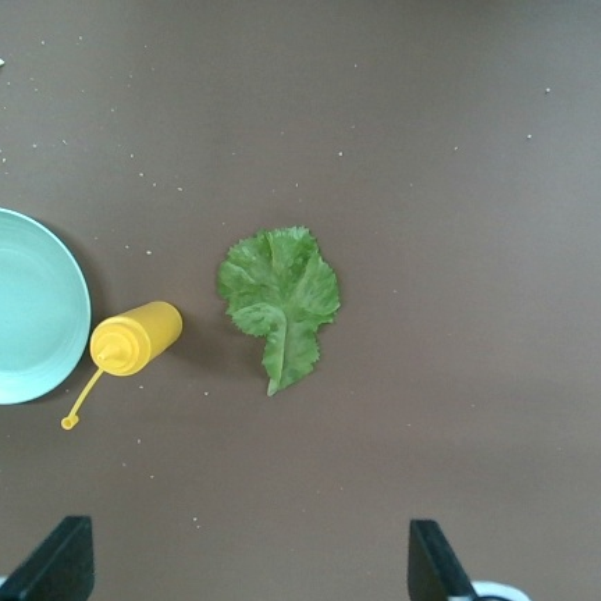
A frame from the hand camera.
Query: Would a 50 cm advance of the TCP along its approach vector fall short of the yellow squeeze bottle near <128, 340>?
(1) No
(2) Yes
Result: (1)
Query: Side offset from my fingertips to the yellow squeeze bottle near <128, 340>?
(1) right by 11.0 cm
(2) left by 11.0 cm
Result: (2)
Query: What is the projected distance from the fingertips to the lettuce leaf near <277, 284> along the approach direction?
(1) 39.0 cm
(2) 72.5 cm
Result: (1)
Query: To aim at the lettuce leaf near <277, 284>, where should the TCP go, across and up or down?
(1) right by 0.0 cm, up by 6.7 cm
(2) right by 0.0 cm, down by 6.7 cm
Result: (1)
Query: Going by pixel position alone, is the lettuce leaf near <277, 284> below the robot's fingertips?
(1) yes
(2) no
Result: (2)
